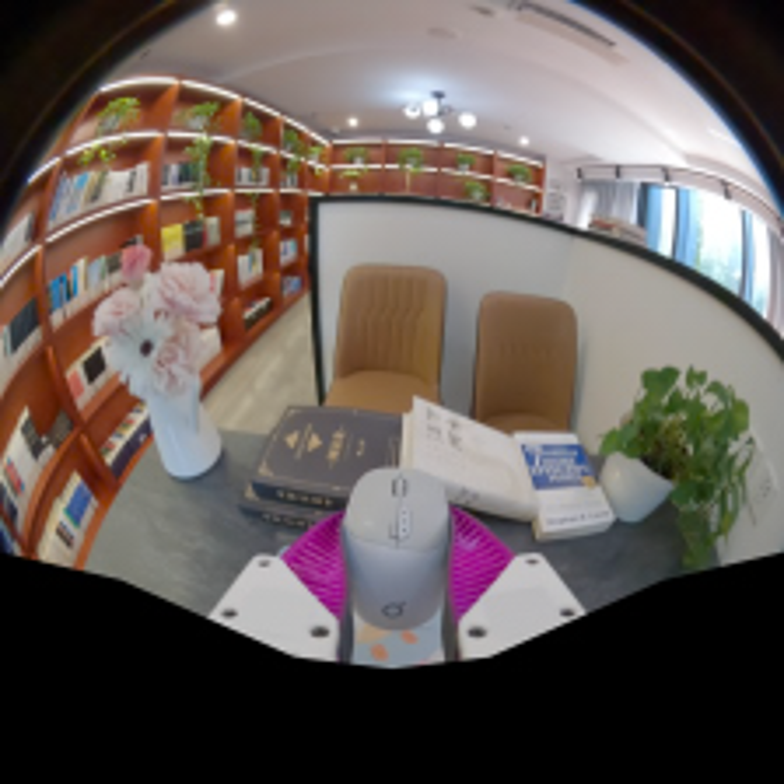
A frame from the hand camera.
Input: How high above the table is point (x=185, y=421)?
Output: Around 10.4 cm.
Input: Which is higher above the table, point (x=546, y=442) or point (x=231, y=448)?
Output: Point (x=546, y=442).
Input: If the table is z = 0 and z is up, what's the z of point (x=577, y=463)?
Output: Around 3.3 cm.
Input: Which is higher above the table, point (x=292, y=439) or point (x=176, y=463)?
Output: Point (x=292, y=439).
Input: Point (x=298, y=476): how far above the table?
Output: Around 6.7 cm.
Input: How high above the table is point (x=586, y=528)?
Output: Around 2.2 cm.
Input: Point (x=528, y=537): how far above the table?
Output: Around 0.0 cm.
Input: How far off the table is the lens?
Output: Around 37.3 cm.
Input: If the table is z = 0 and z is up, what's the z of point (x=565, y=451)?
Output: Around 3.5 cm.
